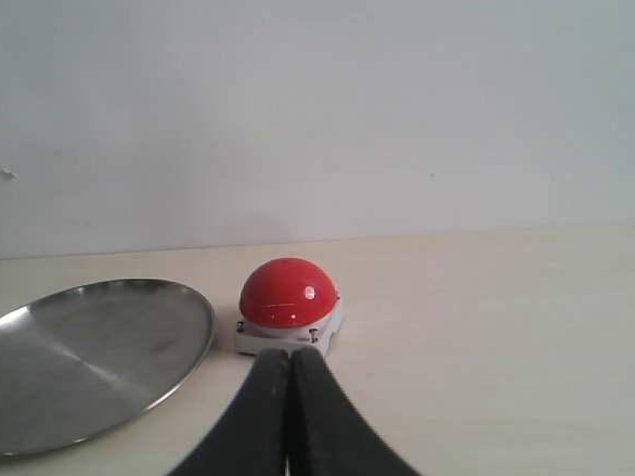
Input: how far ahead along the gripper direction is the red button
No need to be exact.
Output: That'd be 13 in.
